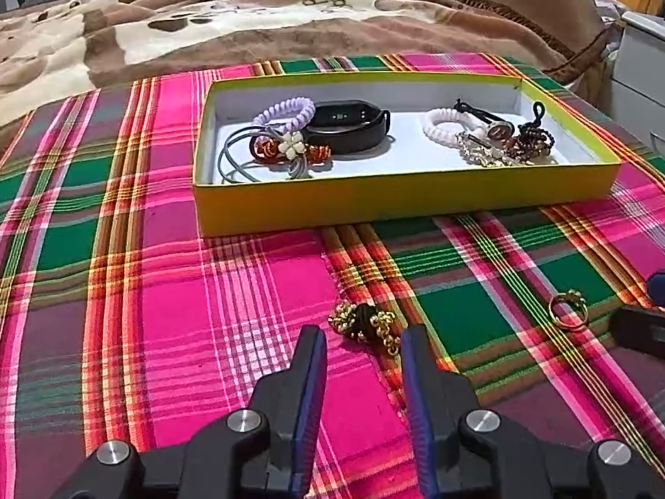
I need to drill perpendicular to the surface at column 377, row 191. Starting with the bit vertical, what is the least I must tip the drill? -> 89°
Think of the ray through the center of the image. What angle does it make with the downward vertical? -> 47°
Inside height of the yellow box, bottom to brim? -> 3.0 cm
